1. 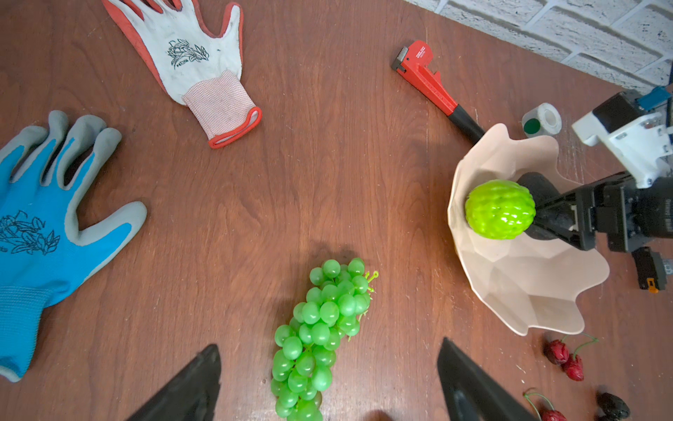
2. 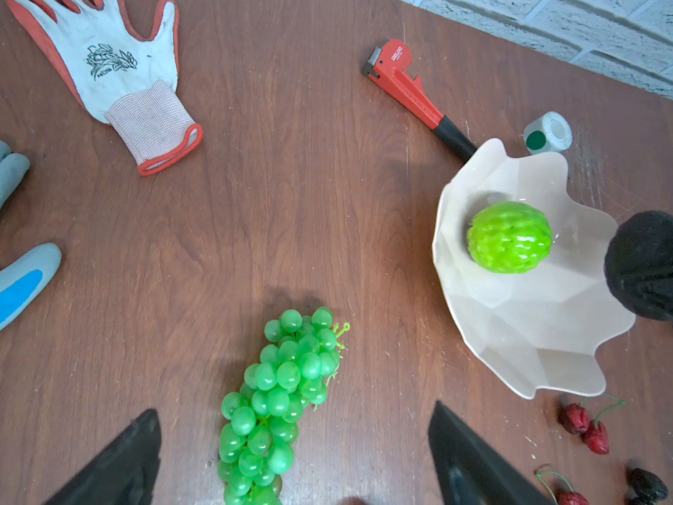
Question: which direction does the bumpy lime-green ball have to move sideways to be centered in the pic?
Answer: left

